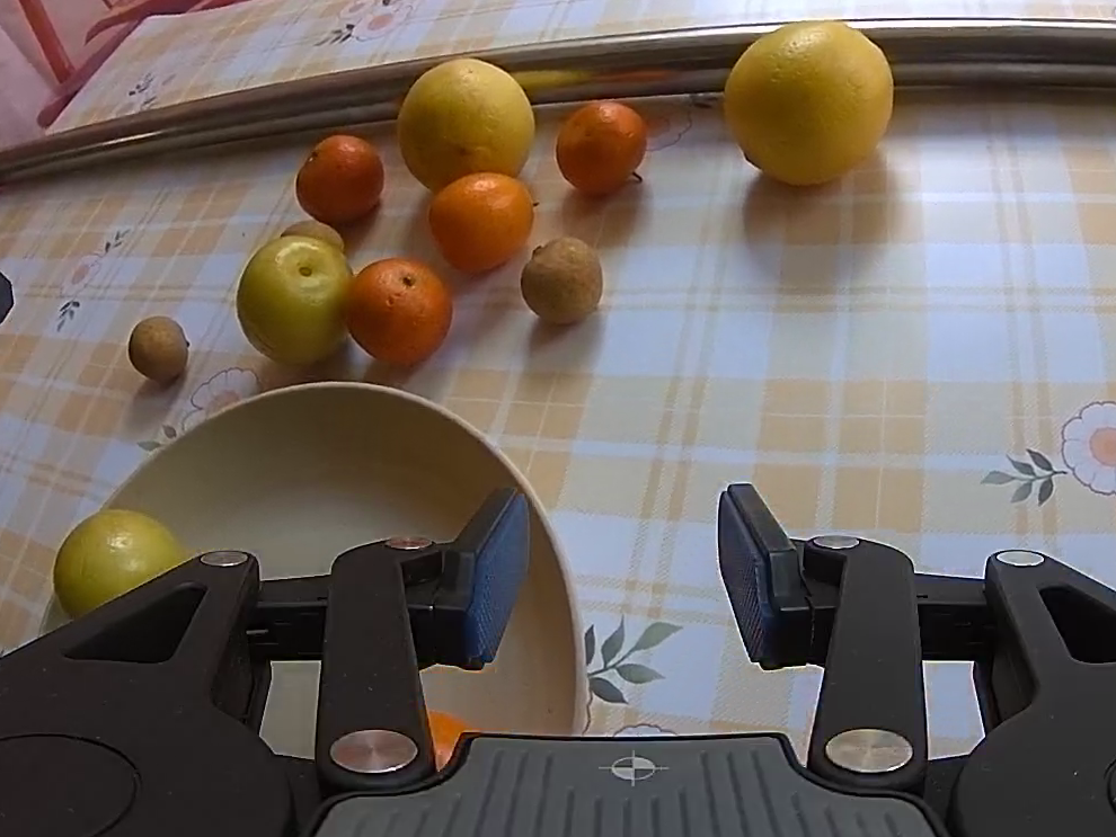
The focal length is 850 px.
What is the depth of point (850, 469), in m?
0.230
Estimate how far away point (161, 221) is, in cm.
40.6
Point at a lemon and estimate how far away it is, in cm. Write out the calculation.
Location: (808, 97)
Edge pixels: (773, 31), (850, 170)
Apparent size = sqrt((850 - 773)**2 + (170 - 31)**2) = 159 px
True size ~ 5.5 cm
Depth = focal length * true size / apparent size = 850 * 5.5 / 159 = 29.4 cm
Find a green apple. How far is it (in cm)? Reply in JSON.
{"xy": [295, 279], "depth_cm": 28.3}
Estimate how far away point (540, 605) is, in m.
0.210
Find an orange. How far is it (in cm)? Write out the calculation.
Location: (483, 214)
Edge pixels: (437, 242), (530, 196)
Apparent size = sqrt((530 - 437)**2 + (242 - 196)**2) = 104 px
True size ~ 3.8 cm
Depth = focal length * true size / apparent size = 850 * 3.8 / 104 = 31.1 cm
